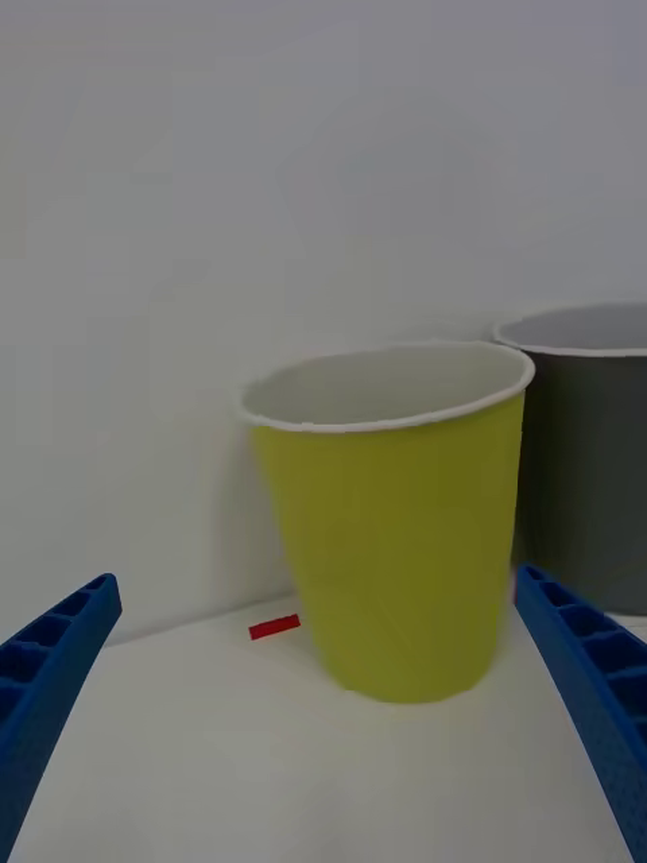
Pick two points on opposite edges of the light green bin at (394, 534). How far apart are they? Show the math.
Physical size ≈ 28.2 cm
Edges: (383, 350), (422, 701)
Apparent size = sqrt((422 - 383)^2 + (701 - 350)^2) = 353 px
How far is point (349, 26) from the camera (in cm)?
39.7
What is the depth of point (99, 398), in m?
0.433
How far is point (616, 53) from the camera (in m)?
0.452
